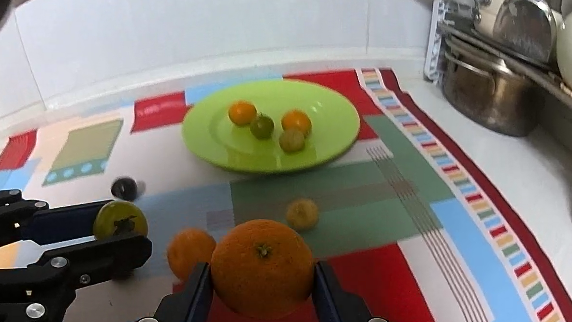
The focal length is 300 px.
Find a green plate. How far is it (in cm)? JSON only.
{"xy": [213, 138], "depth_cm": 35.1}
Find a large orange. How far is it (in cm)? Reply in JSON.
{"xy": [261, 267], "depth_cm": 10.5}
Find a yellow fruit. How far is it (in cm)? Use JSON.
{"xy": [301, 214], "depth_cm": 23.8}
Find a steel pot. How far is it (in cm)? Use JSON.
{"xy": [487, 92], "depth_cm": 32.8}
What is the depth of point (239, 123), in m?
0.362
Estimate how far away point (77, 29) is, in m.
0.355
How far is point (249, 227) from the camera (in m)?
0.117
